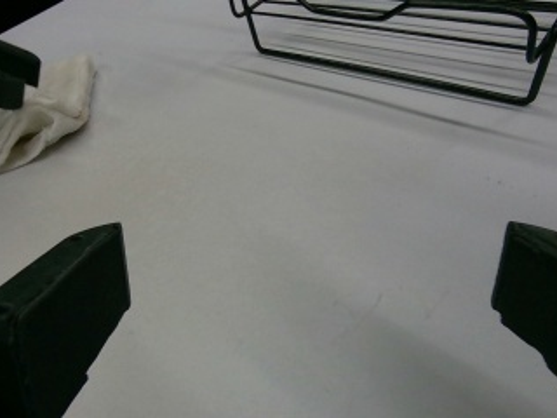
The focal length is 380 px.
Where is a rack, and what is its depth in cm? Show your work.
Location: (470, 47)
Edge pixels: (261, 53), (552, 53)
Span in pixels = 552 - 261 = 291 px
Actual span ≈ 19.3 cm
Distance from the camera = focal length · actual span / span in pixels = 380 · 19.3 / 291 = 25.2 cm
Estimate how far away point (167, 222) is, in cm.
20.4
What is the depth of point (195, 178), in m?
0.22
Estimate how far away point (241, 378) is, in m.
0.14
